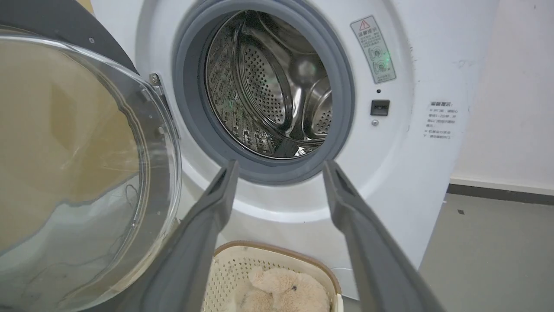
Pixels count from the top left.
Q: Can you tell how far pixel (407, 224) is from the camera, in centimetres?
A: It's about 33.7cm away.
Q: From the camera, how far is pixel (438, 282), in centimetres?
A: Close to 52.4cm.
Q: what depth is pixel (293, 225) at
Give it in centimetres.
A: Around 44.1cm.
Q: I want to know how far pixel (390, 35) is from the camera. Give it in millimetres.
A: It's 244mm away.
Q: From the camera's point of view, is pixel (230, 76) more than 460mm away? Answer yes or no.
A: yes
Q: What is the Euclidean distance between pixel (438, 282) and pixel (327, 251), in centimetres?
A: About 34.6cm, straight-line.
